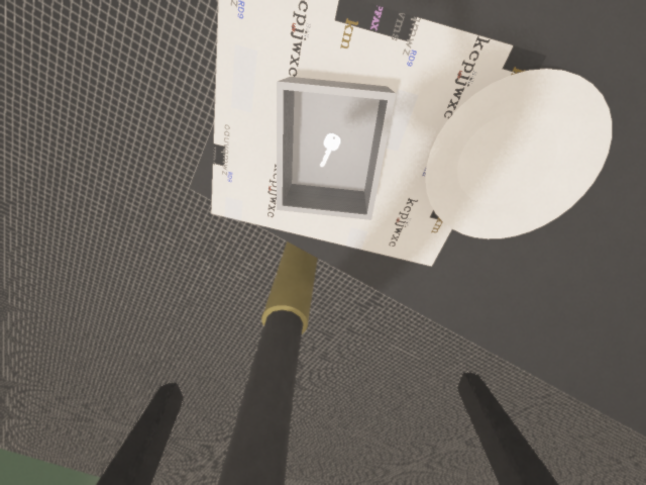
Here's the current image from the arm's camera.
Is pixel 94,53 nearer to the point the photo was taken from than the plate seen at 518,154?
No.

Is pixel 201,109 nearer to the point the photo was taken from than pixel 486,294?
No.

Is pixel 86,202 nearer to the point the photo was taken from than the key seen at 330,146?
No.

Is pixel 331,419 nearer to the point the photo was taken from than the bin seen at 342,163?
No.

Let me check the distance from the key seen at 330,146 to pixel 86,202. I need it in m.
Going straight from the key seen at 330,146 to pixel 86,202 covers 1.483 m.

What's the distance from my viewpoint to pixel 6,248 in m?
The estimated depth of pixel 6,248 from the camera is 1.567 m.

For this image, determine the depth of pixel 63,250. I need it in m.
The estimated depth of pixel 63,250 from the camera is 1.547 m.

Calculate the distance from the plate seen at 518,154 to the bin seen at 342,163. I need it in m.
In the real scene, the plate seen at 518,154 and the bin seen at 342,163 are separated by 0.232 m, point to point.

